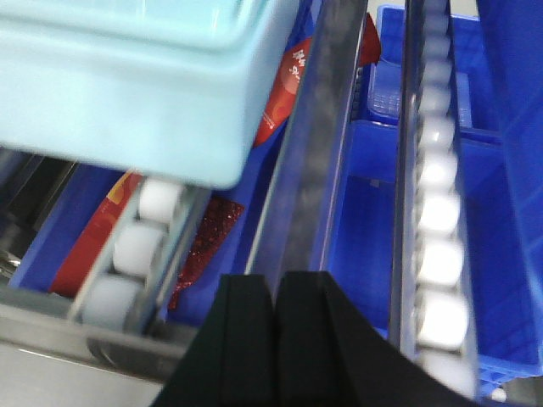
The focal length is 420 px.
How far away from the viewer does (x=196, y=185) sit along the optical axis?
25.4 cm

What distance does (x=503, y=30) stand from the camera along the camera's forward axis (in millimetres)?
348

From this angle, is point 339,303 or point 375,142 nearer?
point 339,303

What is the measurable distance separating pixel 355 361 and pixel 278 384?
15 mm

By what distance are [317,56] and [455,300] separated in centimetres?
20.2

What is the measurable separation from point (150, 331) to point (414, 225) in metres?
0.166

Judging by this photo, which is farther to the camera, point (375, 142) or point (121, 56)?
point (375, 142)

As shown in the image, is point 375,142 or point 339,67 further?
point 375,142

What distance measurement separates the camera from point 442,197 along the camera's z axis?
0.897 feet

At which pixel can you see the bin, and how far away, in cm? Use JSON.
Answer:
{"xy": [128, 93], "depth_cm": 20.3}

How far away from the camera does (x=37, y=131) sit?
0.239 m

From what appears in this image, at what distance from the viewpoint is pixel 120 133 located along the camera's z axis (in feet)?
0.749

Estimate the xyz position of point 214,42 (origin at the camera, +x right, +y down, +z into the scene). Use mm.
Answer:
(-24, -62, 177)

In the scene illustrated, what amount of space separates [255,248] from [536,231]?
15.7cm

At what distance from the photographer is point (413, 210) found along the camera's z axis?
271 mm

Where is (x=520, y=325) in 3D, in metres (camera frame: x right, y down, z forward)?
(0.357, 0.194, 0.606)

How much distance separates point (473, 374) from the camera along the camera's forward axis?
0.675ft

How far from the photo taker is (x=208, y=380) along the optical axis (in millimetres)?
74
